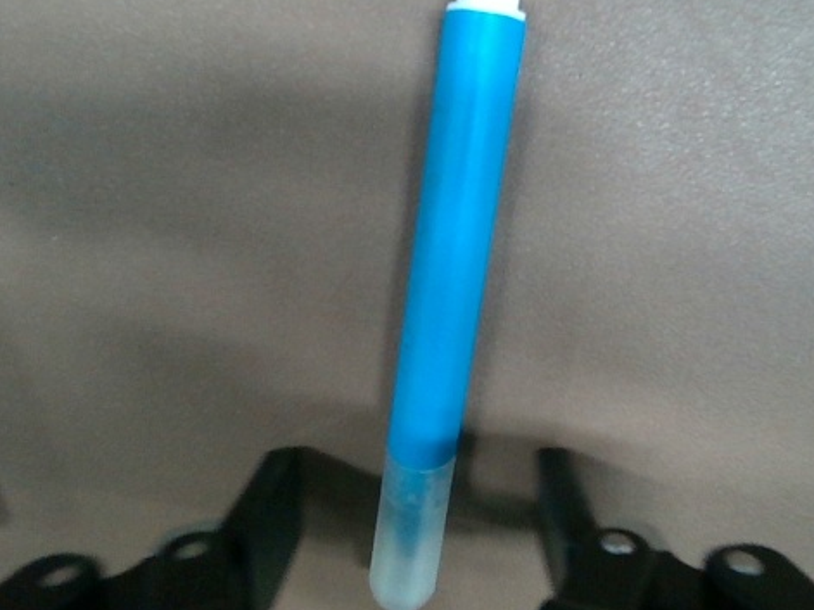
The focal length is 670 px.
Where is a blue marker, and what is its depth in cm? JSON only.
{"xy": [484, 21], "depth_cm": 12.3}
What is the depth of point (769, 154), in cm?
13.7
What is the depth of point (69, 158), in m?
0.144
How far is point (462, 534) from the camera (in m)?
0.157
